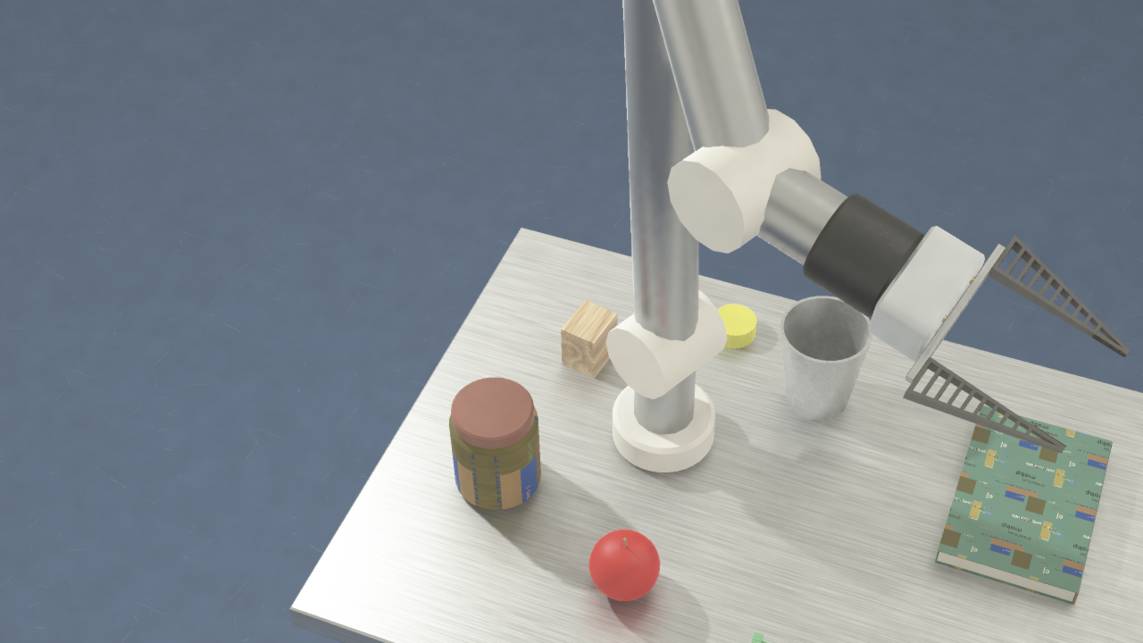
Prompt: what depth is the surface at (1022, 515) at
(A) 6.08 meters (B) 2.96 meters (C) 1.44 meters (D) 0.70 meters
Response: C

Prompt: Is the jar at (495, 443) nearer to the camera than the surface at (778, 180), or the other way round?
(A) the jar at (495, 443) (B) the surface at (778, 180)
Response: B

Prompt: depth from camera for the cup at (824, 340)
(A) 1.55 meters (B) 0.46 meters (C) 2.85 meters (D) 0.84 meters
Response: A

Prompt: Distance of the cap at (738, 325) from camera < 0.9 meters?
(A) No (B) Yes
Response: A

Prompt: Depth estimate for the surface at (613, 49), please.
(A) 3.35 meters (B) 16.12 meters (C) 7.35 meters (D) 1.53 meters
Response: A

